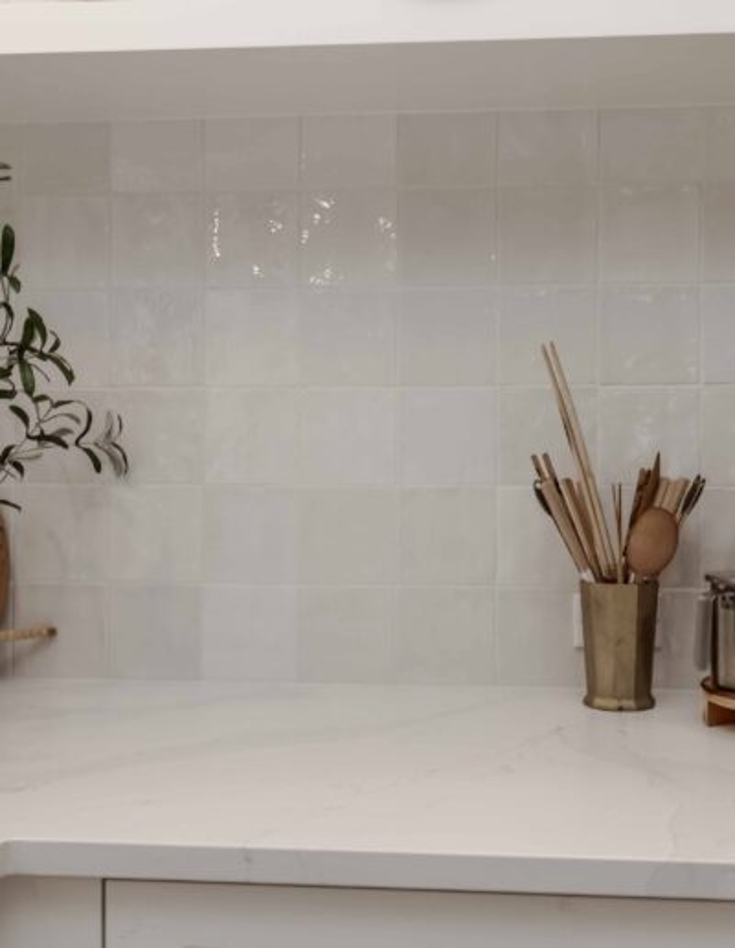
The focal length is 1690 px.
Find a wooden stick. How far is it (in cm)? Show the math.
Position in the image: (581, 458)
Endpoints: (550, 344), (612, 574)
Size in pixels = sqrt((612 - 550)^2 + (574 - 344)^2) = 238 px
Actual size ≈ 23.6 cm
Depth = focal length * actual size / size in pixels = 1690 * 23.6 / 238 = 167.6 cm
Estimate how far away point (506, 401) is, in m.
1.77
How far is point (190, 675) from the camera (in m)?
1.80
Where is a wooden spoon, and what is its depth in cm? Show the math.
Position in the image: (653, 542)
Endpoints: (642, 575), (662, 509)
Size in pixels = sqrt((662 - 642)^2 + (575 - 509)^2) = 69 px
Actual size ≈ 6.7 cm
Depth = focal length * actual size / size in pixels = 1690 * 6.7 / 69 = 164.1 cm
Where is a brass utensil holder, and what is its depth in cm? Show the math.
Position in the image: (620, 643)
Endpoints: (620, 583), (620, 710)
Size in pixels = 710 - 583 = 127 px
Actual size ≈ 12.4 cm
Depth = focal length * actual size / size in pixels = 1690 * 12.4 / 127 = 165.0 cm
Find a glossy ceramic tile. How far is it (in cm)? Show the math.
Position in the image: (651, 144)
Endpoints: (601, 146), (702, 144)
Size in pixels = sqrt((702 - 601)^2 + (146 - 144)^2) = 101 px
Actual size ≈ 10.5 cm
Depth = focal length * actual size / size in pixels = 1690 * 10.5 / 101 = 175.7 cm
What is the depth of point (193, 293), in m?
1.80
